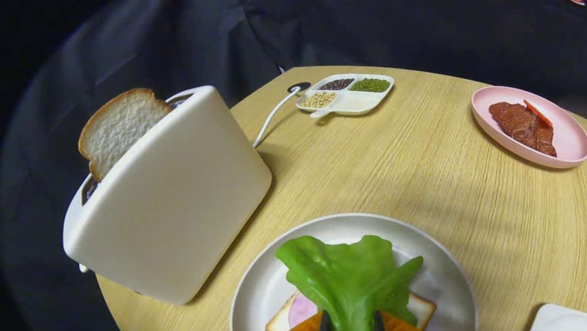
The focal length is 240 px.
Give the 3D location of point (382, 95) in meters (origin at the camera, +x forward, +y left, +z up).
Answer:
(0.403, -0.147, 0.150)

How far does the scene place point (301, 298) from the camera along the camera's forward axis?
173 millimetres

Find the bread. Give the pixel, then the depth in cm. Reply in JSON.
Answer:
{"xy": [422, 306], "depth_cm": 13.7}

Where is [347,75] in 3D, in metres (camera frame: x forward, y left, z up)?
(0.513, -0.106, 0.239)

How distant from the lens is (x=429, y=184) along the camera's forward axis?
0.247m

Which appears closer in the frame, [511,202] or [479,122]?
[511,202]

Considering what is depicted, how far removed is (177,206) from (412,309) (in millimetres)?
226

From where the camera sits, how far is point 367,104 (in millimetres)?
396

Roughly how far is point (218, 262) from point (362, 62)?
76.9 cm

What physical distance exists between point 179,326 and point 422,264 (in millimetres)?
296

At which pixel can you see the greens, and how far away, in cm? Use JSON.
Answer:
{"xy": [352, 288], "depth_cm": 13.2}

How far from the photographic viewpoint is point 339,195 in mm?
282

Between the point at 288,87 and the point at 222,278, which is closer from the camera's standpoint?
the point at 222,278

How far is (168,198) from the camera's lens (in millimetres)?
198

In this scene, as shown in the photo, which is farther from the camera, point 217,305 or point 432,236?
point 217,305

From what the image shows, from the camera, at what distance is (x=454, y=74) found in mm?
499

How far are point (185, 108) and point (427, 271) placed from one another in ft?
0.880

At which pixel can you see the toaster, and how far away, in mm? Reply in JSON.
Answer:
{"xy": [165, 199], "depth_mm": 195}

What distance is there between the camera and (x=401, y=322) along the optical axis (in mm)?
95

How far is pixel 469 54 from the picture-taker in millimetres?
425

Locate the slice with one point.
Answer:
[116,128]

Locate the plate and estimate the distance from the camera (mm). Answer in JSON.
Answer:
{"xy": [447, 266], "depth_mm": 149}
